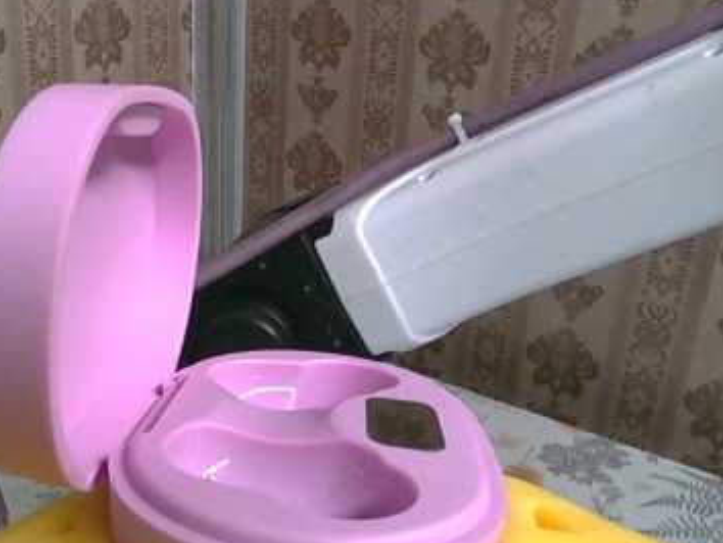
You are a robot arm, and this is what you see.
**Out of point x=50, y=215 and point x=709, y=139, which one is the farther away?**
point x=709, y=139

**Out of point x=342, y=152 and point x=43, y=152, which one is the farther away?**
point x=342, y=152

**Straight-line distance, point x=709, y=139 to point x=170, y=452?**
Roughly 8.3 in in a straight line.

